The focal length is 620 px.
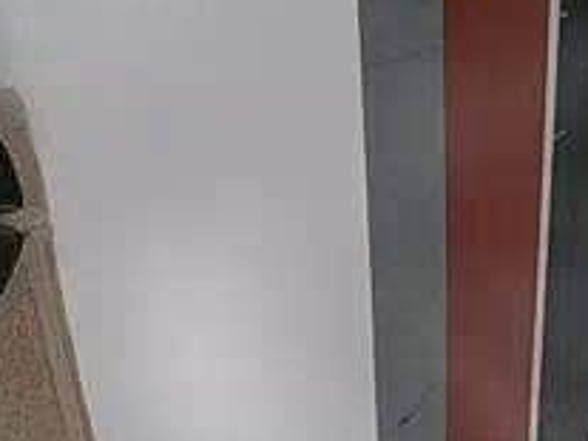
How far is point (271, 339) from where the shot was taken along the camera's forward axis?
1.164 ft

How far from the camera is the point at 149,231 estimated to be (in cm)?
27.7

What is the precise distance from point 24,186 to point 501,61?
7.689ft

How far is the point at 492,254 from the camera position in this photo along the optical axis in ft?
8.380

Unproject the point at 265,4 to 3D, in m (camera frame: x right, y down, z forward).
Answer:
(-0.015, -0.107, 0.306)

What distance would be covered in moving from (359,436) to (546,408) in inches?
131.57

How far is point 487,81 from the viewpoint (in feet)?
7.490

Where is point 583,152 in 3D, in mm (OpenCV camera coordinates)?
(1412, -336, 3185)

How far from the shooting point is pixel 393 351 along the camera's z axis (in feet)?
6.824

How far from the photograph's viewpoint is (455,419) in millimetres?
2544

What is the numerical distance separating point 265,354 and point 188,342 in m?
0.060

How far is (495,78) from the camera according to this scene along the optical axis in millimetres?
2331

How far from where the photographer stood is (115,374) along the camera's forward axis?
0.908 ft

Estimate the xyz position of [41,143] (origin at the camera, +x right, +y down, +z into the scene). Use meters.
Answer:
(-0.099, -0.030, 0.231)

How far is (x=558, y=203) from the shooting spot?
3.032m

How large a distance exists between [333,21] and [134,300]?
18.8cm

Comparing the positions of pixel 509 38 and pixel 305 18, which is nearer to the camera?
pixel 305 18

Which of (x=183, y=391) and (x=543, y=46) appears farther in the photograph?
(x=543, y=46)

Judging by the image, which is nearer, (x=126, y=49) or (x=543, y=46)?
(x=126, y=49)

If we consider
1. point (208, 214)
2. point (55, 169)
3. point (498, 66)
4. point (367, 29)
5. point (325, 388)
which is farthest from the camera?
point (498, 66)

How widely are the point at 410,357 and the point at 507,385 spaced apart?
0.968 m

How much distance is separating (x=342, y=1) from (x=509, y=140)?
230.9 centimetres

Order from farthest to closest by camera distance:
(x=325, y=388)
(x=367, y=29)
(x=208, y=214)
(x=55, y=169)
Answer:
1. (x=367, y=29)
2. (x=325, y=388)
3. (x=208, y=214)
4. (x=55, y=169)
